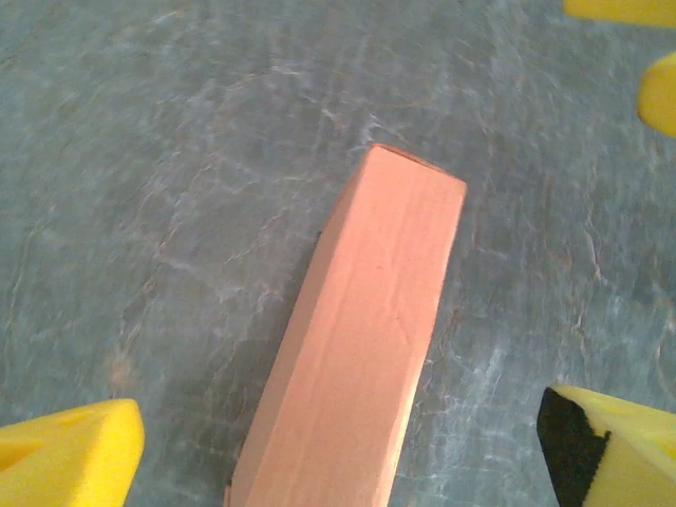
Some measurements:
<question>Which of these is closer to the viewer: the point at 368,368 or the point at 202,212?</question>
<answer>the point at 368,368</answer>
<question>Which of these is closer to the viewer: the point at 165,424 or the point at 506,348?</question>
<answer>the point at 165,424</answer>
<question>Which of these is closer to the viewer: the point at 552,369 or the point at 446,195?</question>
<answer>the point at 446,195</answer>
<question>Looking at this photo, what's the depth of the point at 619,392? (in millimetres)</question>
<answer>approx. 271 mm</answer>
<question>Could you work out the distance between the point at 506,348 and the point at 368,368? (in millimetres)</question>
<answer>approx. 162 mm</answer>
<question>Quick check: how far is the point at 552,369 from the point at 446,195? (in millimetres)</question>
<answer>approx. 173 mm</answer>
